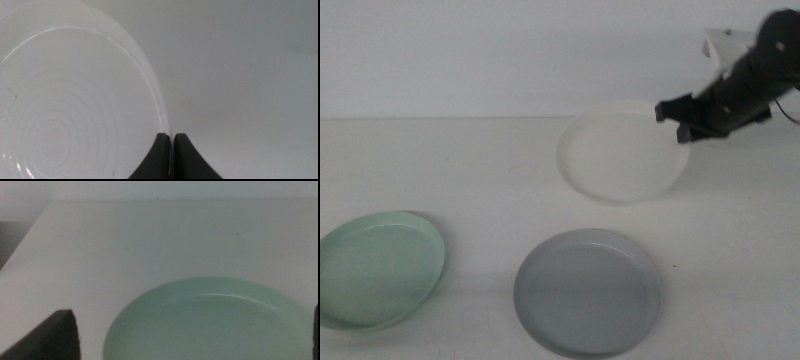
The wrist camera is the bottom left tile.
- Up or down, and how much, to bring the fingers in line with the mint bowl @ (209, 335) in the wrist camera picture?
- 15.0 cm down.
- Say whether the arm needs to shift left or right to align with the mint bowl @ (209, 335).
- Right.
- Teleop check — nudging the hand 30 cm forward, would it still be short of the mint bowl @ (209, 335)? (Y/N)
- N.
